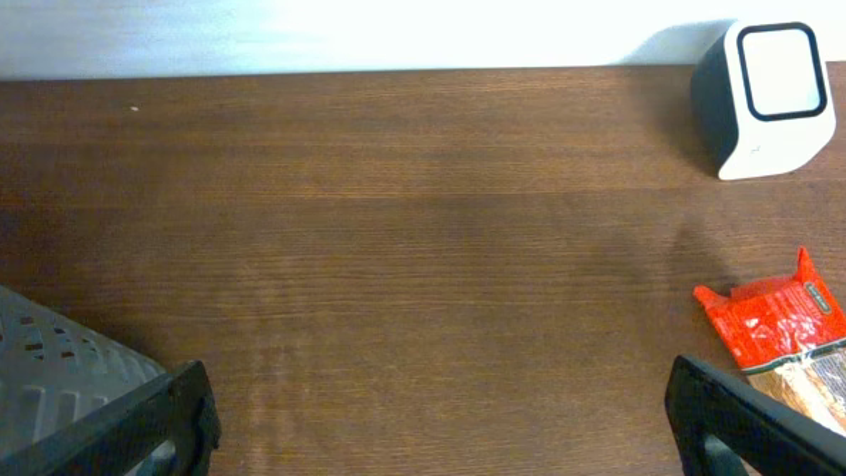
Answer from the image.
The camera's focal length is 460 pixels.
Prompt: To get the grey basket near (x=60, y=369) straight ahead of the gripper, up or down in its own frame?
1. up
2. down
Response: 2

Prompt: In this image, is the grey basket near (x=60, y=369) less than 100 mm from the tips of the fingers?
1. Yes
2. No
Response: 2

